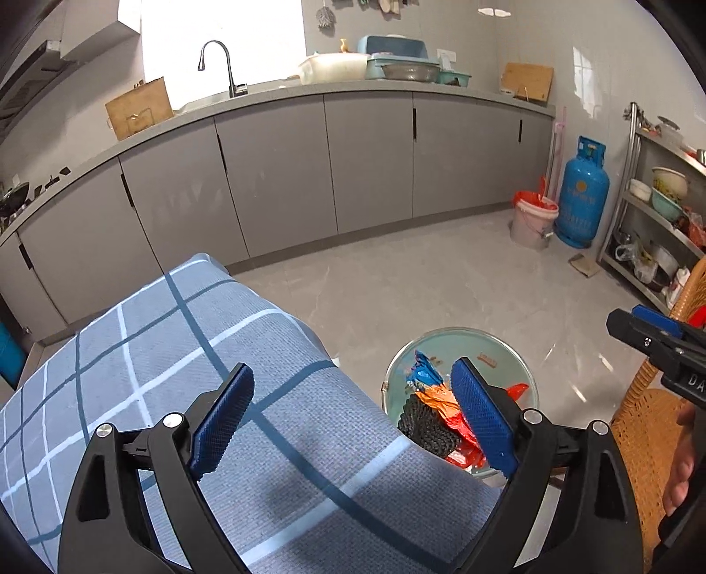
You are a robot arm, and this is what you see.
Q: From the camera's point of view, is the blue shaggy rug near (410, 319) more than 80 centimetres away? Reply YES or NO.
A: Not in frame.
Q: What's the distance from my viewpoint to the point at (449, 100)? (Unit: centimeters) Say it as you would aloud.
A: One hundred one centimetres.
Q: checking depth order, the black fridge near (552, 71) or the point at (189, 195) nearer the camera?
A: No black fridge in this image.
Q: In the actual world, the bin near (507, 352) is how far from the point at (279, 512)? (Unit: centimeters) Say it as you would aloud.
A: Thirty-five centimetres.
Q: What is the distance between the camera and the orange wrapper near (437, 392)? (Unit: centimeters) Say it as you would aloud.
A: Thirty-four centimetres.
